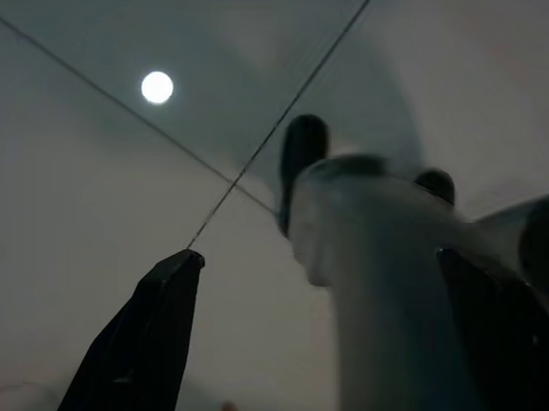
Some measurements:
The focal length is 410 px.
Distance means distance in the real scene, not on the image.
Euclidean the point at x=334, y=39–the point at x=211, y=176 = 27.9 cm.
range the point at x=251, y=221 to the point at x=202, y=236 = 8.1 cm.
distance from camera to the point at x=103, y=82 = 60.8 cm.
